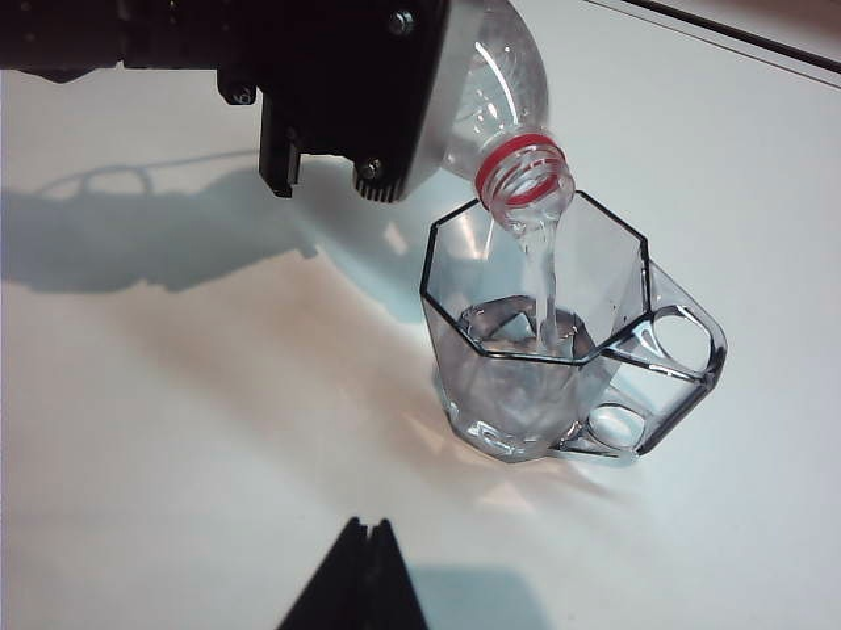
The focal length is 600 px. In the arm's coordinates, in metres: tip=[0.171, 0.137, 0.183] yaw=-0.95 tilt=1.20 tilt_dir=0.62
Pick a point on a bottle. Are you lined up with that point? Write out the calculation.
Bottle: at (503, 150)
Spot straight below the gripper: below the image
Gap right in the image ≈ 0.031 m
Gap up in the image ≈ 0.141 m
Image right, in the arm's axes = (cos(yaw), sin(yaw)) = (cos(-0.95), sin(-0.95)) = (0.582, -0.813)
Image up, in the arm's axes = (-sin(yaw), cos(yaw)) = (0.813, 0.582)
Move = gap right × image right + gap up × image up = 0.031 × (0.582, -0.813) + 0.141 × (0.813, 0.582) = (0.133, 0.057) m
New position = tip + move = (0.171, 0.137) + (0.133, 0.057) = (0.304, 0.194) m
Distance to move = √(0.133² + 0.057²) = 0.145 m
Lined up (within 0.02 m)? 0.145 ≥ 0.02, so no
